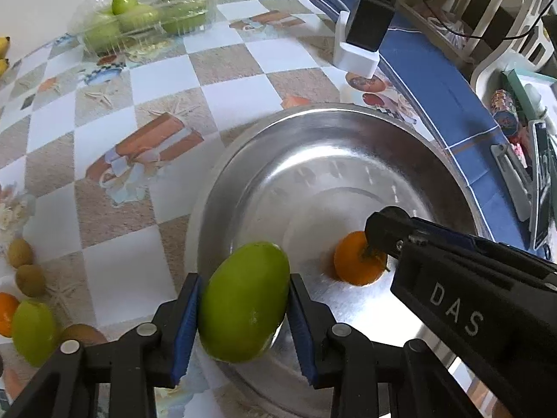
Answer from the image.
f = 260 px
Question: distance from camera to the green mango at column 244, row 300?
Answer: about 97 mm

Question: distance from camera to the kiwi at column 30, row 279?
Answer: about 148 mm

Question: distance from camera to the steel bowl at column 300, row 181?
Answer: about 198 mm

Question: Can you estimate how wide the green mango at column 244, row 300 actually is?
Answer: about 36 mm

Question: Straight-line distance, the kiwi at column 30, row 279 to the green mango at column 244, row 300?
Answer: about 171 mm

